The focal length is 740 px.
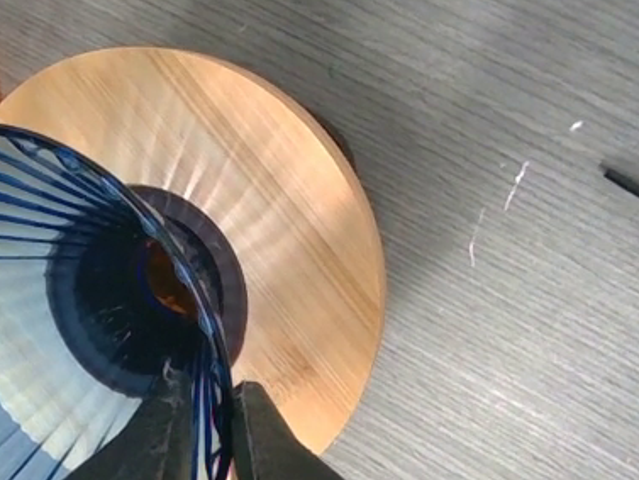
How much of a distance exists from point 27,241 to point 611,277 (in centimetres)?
18.3

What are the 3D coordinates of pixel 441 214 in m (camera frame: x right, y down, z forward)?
(0.041, -0.008, 0.258)

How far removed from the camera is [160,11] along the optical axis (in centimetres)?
26.4

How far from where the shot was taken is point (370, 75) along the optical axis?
0.254 metres

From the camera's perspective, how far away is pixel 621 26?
0.236 m

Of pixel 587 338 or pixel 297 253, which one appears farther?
pixel 587 338

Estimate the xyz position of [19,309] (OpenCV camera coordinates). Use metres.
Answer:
(-0.076, 0.017, 0.178)

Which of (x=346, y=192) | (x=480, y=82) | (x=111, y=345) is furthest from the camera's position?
(x=480, y=82)

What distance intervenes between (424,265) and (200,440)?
0.145 metres

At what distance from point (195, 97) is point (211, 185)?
0.066 ft

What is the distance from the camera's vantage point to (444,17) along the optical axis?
245 mm

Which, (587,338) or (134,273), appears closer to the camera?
(134,273)

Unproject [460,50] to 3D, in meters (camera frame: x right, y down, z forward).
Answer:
(0.044, -0.060, 0.246)

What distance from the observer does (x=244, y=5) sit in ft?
0.845

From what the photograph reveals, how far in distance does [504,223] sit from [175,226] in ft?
0.414

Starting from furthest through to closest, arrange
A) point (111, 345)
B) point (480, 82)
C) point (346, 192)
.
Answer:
1. point (480, 82)
2. point (111, 345)
3. point (346, 192)

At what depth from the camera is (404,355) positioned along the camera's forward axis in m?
0.271

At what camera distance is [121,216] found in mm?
176

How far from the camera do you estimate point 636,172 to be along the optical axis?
0.243 meters

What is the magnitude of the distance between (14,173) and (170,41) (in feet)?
0.449

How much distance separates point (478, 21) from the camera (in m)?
0.244

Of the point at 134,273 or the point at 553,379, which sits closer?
the point at 134,273

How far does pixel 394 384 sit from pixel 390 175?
77 millimetres
